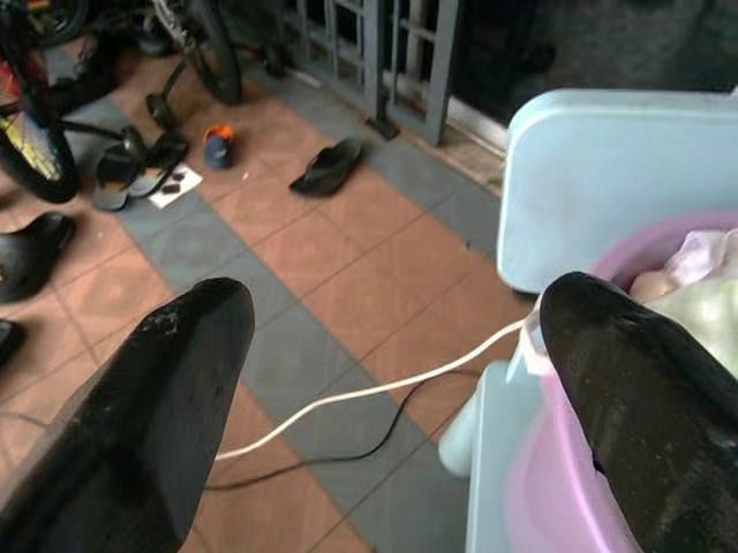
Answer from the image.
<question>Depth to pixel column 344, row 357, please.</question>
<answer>Maybe 91.1 centimeters.</answer>
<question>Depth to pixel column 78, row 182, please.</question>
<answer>Maybe 115.4 centimeters.</answer>
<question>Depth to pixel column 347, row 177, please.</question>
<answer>Maybe 115.3 centimeters.</answer>
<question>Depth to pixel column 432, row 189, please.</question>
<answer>Maybe 112.6 centimeters.</answer>
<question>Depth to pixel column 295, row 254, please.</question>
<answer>Maybe 103.8 centimeters.</answer>
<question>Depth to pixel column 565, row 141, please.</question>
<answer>Maybe 32.6 centimeters.</answer>
